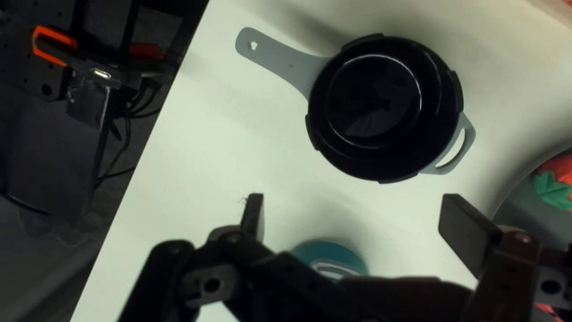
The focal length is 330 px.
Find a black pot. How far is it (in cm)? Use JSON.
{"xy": [386, 119], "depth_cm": 32.9}
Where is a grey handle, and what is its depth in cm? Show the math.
Position in the image: (295, 65)
Endpoints: (237, 35), (316, 77)
Apparent size = √((316 - 237)² + (77 - 35)²) = 89 px
True size ≈ 7.2 cm
Distance from the camera = focal length · true size / apparent size = 330 · 7.2 / 89 = 26.7 cm
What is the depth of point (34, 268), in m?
1.155
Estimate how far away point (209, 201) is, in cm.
40.1
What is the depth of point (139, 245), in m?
0.436
